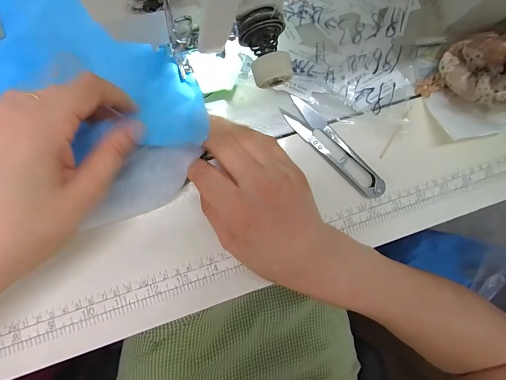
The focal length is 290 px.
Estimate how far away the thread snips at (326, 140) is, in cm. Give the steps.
Edges: (289, 96), (385, 187)
Real size ~ 12.1 cm
Apparent size = sqrt((385 - 289)**2 + (187 - 96)**2) = 132 px
Distance = focal length * real size / apparent size = 290 * 12.1 / 132 = 26.6 cm
